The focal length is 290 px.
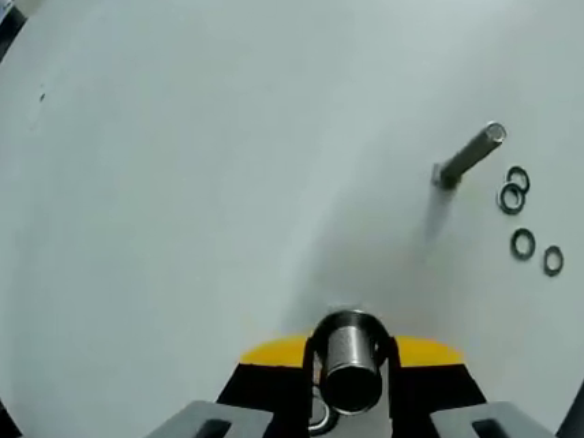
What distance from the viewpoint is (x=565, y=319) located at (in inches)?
4.43

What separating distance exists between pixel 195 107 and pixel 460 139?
0.17m

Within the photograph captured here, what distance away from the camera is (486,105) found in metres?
0.14

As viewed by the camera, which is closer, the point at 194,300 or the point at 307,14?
the point at 194,300

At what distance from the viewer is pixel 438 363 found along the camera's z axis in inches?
2.88

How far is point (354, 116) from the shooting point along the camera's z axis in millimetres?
156

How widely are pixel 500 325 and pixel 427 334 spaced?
1.77 inches

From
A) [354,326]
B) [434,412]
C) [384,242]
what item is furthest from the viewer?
[384,242]

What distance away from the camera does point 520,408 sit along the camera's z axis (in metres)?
0.11

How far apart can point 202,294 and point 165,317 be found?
3.2 centimetres

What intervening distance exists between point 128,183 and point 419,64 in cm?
20.9

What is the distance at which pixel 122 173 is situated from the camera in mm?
179

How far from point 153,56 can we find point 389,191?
21.5 centimetres

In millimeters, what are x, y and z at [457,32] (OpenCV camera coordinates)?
(115, -140, 154)

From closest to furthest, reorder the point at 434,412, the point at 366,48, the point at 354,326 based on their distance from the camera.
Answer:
the point at 434,412 → the point at 354,326 → the point at 366,48

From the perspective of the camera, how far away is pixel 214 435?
0.06 meters

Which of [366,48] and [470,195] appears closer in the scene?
[470,195]

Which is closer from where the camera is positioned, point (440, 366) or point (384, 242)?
point (440, 366)

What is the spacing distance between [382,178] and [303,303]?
7.8 centimetres

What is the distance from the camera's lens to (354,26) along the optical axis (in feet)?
0.55

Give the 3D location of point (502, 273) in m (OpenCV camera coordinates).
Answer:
(0.115, 0.032, 0.127)

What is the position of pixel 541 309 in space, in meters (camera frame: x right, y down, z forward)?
(0.144, 0.057, 0.118)

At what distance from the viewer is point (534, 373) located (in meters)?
0.11
